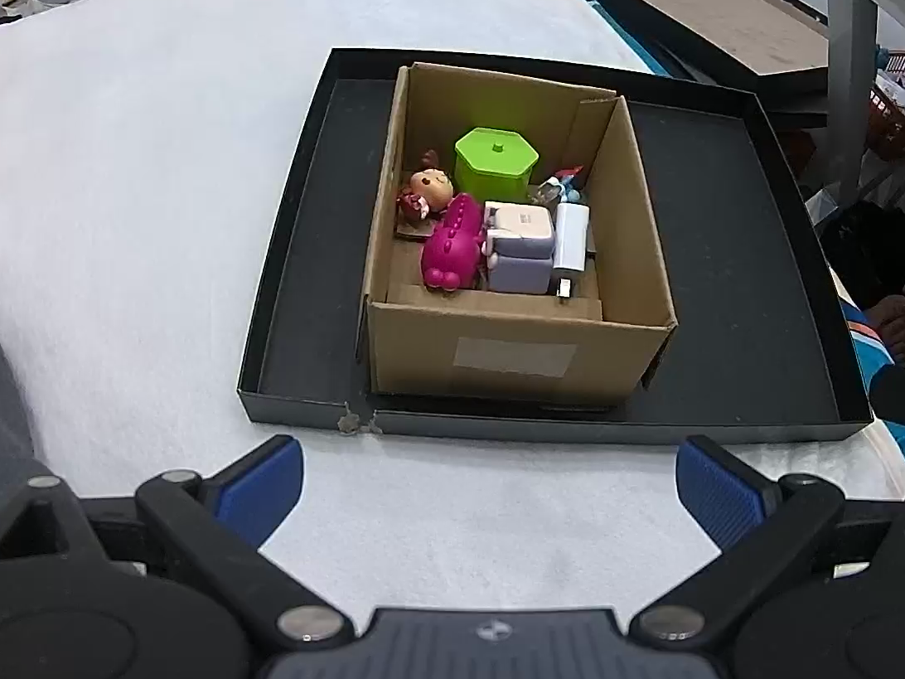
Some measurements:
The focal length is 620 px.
the green hexagonal container located at (496,160) physical width: 54 millimetres
the green hexagonal container located at (496,160) camera range: 398 millimetres
the cardboard box located at (515,356) depth estimate: 301 millimetres
camera depth of the black tray located at (739,257): 460 millimetres
